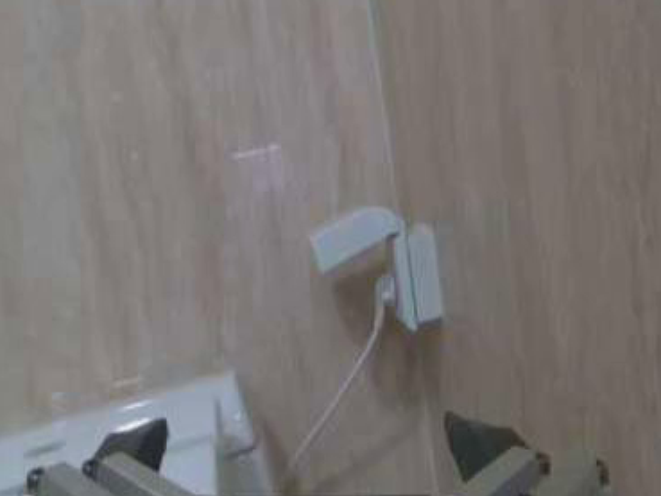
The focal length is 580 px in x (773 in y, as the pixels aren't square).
The distance between the lens and the surface at (280, 310) is 85.3cm.
Between the surface at (479, 212) and the surface at (276, 215), the more distant from the lens is the surface at (276, 215).
Straight-line distance, the surface at (443, 110) to the surface at (280, 310): 33.6cm.
In terms of distance to the camera, between the surface at (171, 294) and the surface at (595, 179) the larger belongs to the surface at (171, 294).
Measured from the camera, the surface at (2, 131) is 80.7cm away.
